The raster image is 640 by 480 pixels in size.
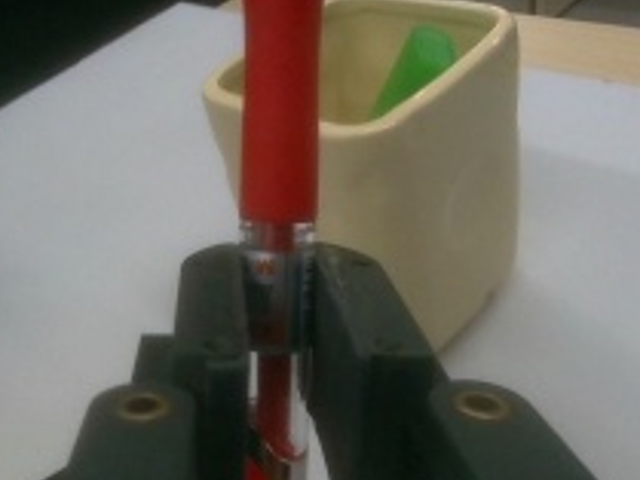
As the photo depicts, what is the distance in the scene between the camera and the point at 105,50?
22.41 inches

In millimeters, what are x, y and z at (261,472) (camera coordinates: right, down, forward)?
(-9, 33, 95)

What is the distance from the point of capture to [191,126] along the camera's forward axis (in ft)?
1.430

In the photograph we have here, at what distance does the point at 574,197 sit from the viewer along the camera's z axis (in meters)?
0.322

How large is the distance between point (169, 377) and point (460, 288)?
0.191 meters

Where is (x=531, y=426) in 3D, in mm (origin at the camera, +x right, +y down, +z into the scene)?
(20, 18, 68)

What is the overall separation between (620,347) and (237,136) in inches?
6.17

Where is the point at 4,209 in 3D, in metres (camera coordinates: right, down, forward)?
(-0.201, -0.020, 0.400)

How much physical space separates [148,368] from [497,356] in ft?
0.666

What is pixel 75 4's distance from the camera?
0.804m

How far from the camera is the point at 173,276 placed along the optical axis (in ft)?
1.070

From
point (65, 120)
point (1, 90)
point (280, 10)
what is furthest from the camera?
point (1, 90)

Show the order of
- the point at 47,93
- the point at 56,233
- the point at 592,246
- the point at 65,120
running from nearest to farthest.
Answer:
the point at 592,246
the point at 56,233
the point at 65,120
the point at 47,93

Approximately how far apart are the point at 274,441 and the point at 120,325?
0.228 metres

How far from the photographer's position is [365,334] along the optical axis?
0.077 m

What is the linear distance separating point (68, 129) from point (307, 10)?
1.394ft

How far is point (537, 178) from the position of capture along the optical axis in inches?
13.21

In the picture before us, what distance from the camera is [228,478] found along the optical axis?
0.234 feet

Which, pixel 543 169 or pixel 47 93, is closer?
pixel 543 169

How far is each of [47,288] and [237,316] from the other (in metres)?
0.287

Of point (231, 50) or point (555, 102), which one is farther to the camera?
point (231, 50)

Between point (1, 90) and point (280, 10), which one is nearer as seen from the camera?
point (280, 10)

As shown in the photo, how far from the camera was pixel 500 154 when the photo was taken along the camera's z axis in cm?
23.7
